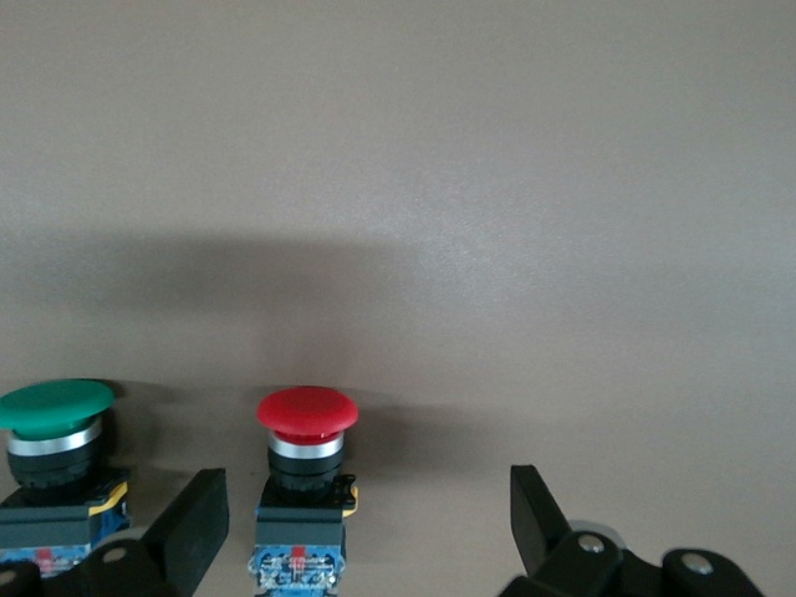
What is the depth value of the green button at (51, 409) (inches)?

I'd say 6.8 in.

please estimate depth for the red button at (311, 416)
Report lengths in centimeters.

Roughly 18.2 cm.

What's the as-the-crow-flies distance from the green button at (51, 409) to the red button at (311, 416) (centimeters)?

Just about 9.3 cm.

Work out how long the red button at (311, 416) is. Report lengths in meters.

Probably 0.038 m.

